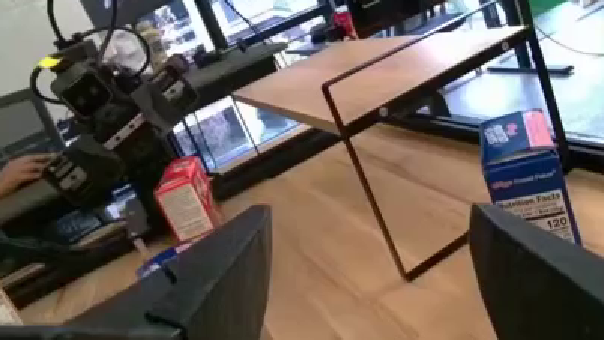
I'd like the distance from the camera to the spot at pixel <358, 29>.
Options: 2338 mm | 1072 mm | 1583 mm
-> 2338 mm
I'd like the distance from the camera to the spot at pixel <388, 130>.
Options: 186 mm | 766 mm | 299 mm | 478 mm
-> 766 mm
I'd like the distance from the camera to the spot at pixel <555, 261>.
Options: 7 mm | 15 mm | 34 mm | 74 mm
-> 74 mm
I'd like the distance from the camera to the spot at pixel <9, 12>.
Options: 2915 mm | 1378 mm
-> 2915 mm
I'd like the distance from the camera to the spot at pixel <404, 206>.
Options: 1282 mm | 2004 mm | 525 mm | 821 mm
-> 525 mm
